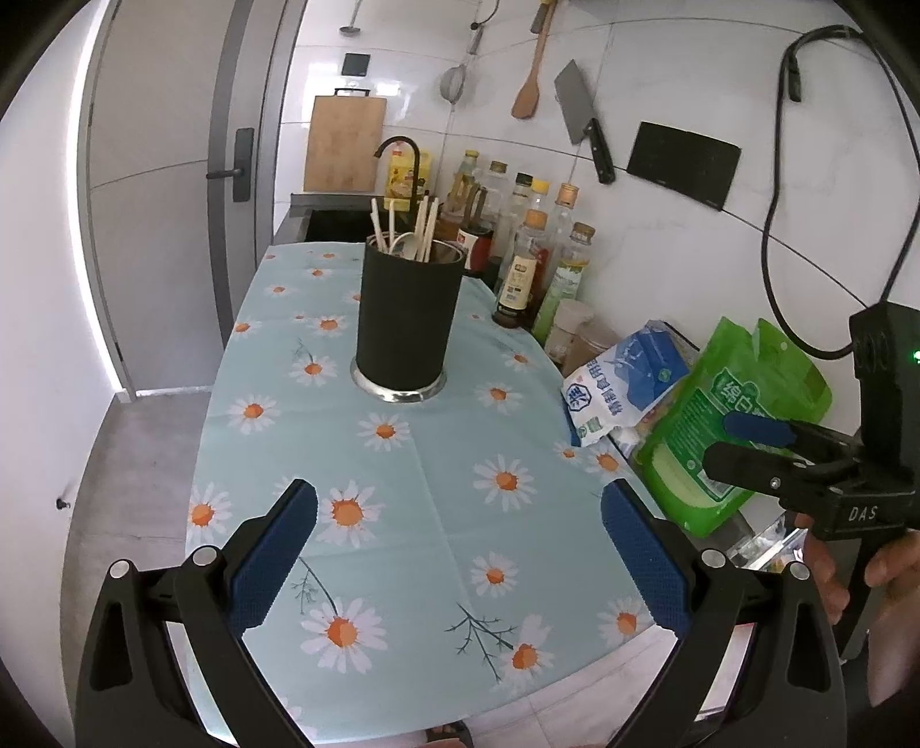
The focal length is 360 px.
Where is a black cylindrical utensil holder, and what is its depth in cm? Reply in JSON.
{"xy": [407, 297], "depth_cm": 33.2}
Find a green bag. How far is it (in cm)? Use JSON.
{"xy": [746, 372], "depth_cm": 27.3}
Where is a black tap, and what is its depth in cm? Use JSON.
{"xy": [397, 138], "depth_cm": 88.6}
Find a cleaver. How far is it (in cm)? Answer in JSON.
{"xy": [573, 94], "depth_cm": 46.1}
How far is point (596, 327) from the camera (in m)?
0.475
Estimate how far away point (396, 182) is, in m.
1.091
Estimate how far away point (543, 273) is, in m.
0.558
